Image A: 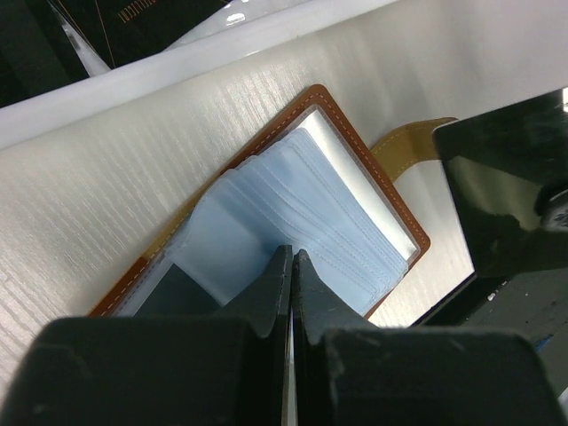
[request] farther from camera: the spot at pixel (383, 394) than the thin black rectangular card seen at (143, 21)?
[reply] no
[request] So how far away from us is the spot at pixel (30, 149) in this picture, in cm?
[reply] 11.4 cm
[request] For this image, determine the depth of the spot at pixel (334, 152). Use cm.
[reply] 15.1 cm
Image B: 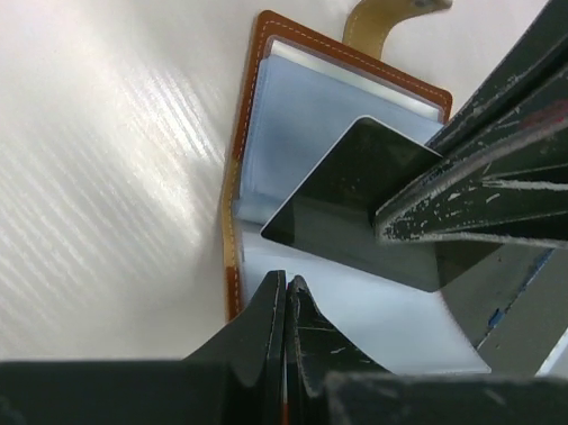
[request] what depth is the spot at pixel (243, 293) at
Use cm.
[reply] 14.5 cm
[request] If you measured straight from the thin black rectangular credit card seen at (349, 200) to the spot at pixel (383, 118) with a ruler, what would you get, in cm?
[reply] 7.0 cm
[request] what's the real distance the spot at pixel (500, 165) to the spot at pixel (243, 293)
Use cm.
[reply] 8.6 cm
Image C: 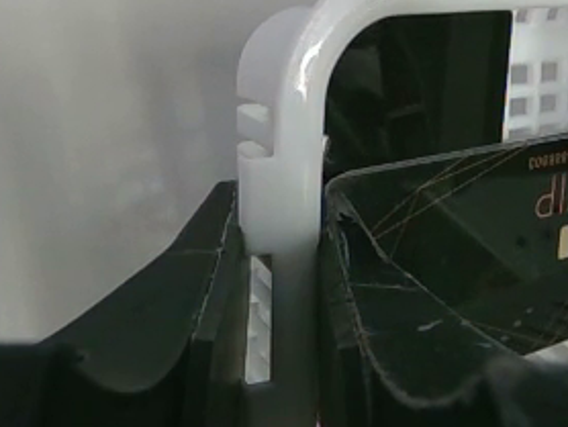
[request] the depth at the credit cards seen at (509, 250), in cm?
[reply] 18.6 cm
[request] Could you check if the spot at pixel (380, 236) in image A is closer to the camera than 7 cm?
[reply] no
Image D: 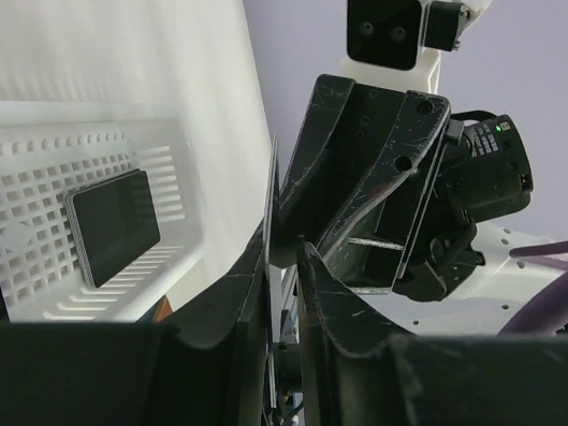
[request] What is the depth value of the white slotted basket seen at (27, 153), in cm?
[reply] 20.3 cm
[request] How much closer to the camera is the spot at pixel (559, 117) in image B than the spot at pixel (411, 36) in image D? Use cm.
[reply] 11.2 cm
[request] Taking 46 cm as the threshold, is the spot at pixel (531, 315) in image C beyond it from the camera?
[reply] no
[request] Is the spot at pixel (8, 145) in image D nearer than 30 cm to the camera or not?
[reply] yes
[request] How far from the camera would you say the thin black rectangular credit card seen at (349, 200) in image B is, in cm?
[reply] 13.5 cm
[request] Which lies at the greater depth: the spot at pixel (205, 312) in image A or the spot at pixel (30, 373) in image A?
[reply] the spot at pixel (205, 312) in image A
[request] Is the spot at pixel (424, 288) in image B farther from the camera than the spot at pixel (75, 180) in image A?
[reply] yes
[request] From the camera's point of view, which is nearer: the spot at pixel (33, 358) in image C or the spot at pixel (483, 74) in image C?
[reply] the spot at pixel (33, 358) in image C
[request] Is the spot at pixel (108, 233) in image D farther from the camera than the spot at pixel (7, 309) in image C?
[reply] yes
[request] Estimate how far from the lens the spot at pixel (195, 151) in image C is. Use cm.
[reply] 18.2 cm
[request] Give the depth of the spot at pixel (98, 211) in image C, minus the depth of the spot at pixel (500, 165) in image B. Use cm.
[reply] 5.2 cm
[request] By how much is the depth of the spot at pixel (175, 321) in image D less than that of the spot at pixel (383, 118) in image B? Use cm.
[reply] 11.4 cm
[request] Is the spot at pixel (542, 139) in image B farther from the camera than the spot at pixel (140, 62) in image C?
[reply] no
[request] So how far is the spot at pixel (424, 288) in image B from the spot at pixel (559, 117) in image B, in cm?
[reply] 8.8 cm
